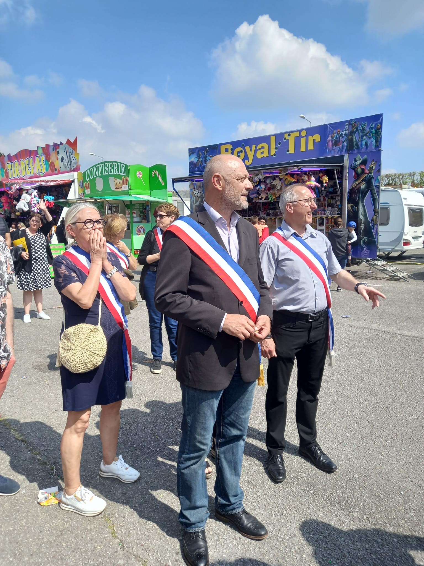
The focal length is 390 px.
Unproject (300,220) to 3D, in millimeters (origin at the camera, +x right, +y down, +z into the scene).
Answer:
(654, -459, 2871)

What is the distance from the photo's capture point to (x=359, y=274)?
500 inches

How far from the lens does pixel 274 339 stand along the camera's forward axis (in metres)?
2.87

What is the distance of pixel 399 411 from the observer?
369cm

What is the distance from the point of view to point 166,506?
248cm

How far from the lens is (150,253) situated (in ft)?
16.1

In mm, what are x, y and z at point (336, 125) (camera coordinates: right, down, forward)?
(3746, -4742, 11711)

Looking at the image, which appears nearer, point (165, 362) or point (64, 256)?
point (64, 256)

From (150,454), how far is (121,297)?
1.35 metres

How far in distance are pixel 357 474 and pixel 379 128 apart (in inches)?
410

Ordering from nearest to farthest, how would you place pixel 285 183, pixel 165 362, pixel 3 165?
pixel 165 362, pixel 285 183, pixel 3 165

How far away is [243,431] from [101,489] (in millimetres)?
1151

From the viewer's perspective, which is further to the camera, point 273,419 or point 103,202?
point 103,202

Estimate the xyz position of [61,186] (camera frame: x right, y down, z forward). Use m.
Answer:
(-8.15, -5.21, 21.16)

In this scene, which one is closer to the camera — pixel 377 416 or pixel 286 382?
pixel 286 382

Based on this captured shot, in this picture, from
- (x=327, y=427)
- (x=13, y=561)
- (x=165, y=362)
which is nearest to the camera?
(x=13, y=561)

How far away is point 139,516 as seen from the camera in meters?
2.38

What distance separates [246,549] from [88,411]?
119 cm

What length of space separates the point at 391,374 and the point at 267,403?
2330 millimetres

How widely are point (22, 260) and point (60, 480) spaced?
5.25 m

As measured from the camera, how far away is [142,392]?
421 cm

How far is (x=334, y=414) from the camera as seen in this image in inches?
145

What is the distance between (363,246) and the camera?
38.6 ft
